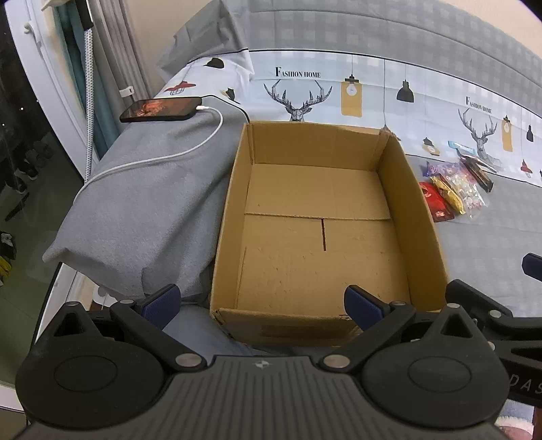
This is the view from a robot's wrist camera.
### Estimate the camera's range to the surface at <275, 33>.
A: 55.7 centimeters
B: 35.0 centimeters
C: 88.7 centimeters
A

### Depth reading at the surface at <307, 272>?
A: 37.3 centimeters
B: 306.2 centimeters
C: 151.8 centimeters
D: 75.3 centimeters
A

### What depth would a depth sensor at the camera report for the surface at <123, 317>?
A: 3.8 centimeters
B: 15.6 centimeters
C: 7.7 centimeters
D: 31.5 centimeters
C

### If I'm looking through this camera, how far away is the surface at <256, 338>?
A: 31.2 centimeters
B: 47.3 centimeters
A

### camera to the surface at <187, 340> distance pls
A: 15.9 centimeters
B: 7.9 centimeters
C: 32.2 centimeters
C

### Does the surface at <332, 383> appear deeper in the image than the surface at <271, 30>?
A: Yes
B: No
B

